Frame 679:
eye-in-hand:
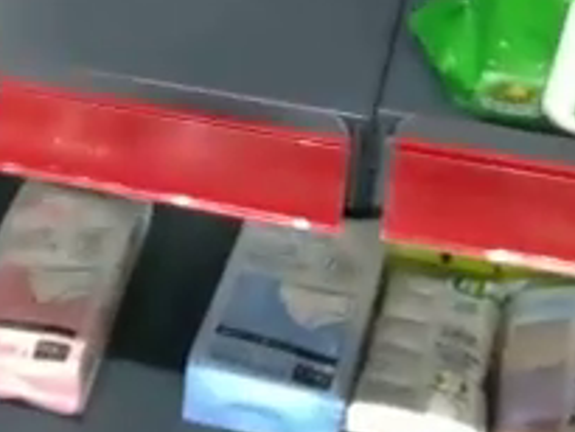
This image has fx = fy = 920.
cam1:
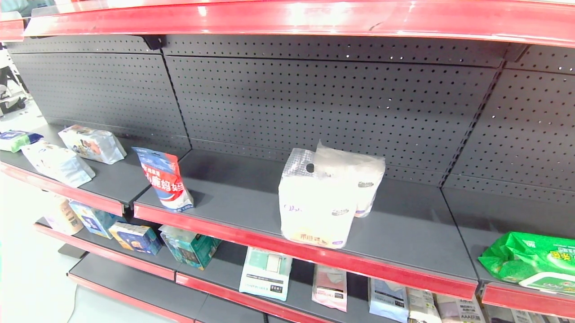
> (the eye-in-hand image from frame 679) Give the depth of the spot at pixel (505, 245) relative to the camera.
Along the camera's viewing axis, the spot at pixel (505, 245) is 0.334 m out.
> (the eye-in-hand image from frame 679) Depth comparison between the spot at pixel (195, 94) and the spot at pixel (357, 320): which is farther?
Between the spot at pixel (195, 94) and the spot at pixel (357, 320), the one lying at greater depth is the spot at pixel (357, 320).
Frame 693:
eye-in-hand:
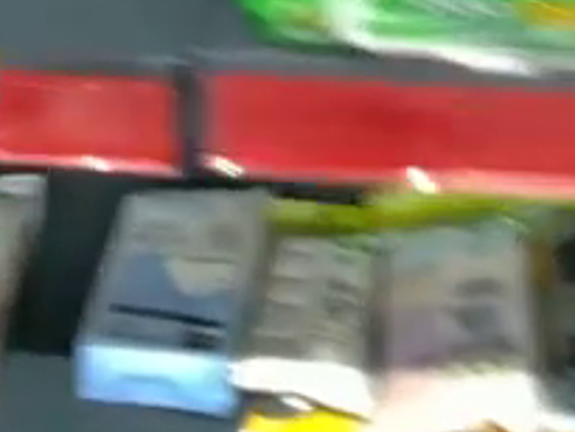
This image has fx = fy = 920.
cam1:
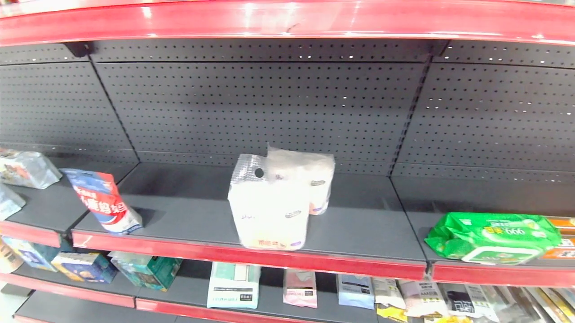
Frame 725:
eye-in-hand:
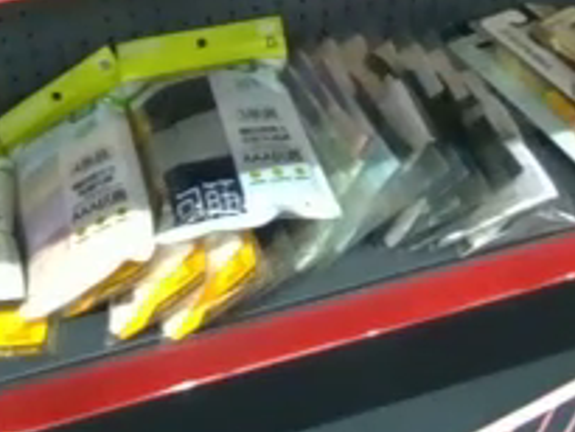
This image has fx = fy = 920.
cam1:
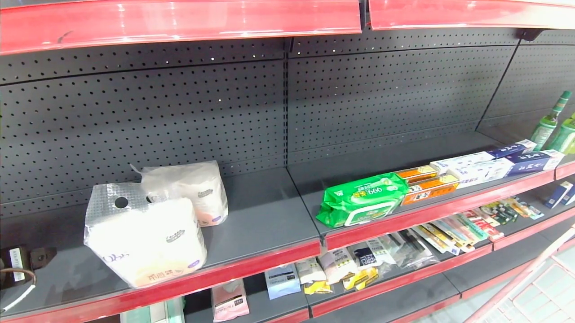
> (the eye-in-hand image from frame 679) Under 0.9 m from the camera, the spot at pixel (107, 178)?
yes
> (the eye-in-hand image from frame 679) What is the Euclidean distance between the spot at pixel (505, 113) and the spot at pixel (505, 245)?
The segment joining the spot at pixel (505, 113) and the spot at pixel (505, 245) has a length of 0.047 m.
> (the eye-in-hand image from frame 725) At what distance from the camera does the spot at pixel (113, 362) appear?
The spot at pixel (113, 362) lies at roughly 0.730 m from the camera.
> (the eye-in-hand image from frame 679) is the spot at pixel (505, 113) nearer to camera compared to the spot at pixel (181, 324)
yes
